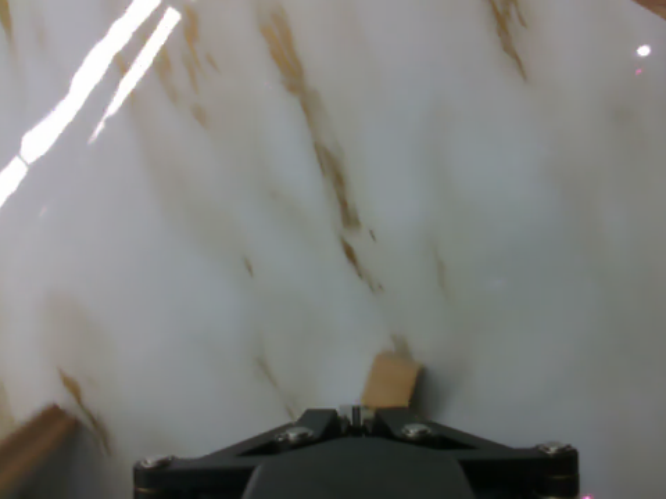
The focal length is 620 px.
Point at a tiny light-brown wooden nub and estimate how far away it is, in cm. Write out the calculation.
Location: (396, 369)
Edges: (369, 376), (413, 390)
Size in the image = sqrt((413 - 369)^2 + (390 - 376)^2) = 46 px
Real size ≈ 1.9 cm
Distance from the camera = focal length * real size / size in the image = 620 * 1.9 / 46 = 25.6 cm
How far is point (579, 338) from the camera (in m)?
0.257
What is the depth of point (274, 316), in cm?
27.9
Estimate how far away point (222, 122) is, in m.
0.284
